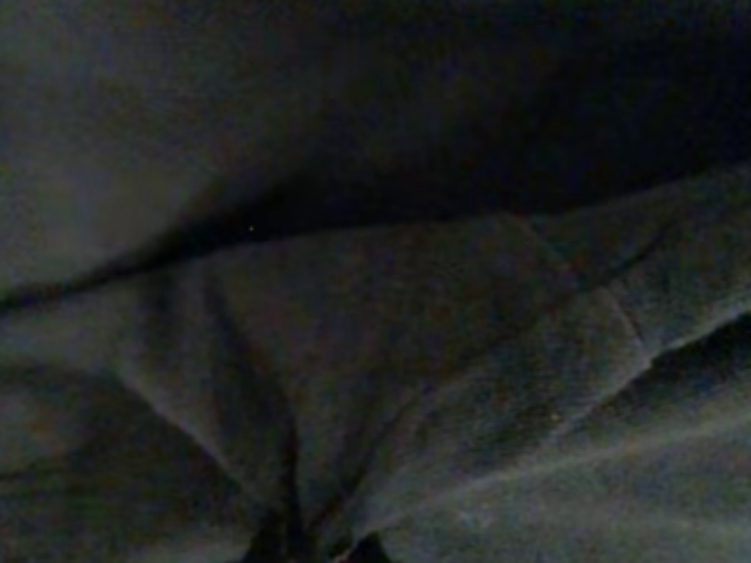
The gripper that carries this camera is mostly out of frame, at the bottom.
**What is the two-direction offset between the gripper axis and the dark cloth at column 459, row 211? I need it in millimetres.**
right: 21, then up: 35

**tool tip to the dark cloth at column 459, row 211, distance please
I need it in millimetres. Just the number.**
51

